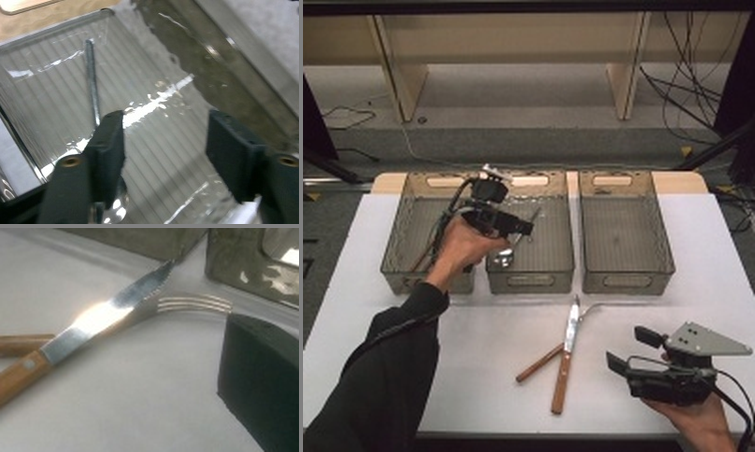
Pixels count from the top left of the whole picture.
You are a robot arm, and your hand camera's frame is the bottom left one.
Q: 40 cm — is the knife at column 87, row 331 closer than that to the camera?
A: Yes.
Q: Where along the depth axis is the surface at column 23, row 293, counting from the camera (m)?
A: 0.256 m.
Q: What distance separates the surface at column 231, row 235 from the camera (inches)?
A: 8.7 in.
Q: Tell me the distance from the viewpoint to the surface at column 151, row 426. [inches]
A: 7.3 in.
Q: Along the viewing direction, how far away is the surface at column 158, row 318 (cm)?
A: 23.6 cm.
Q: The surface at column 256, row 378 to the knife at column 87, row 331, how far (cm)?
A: 13.2 cm.
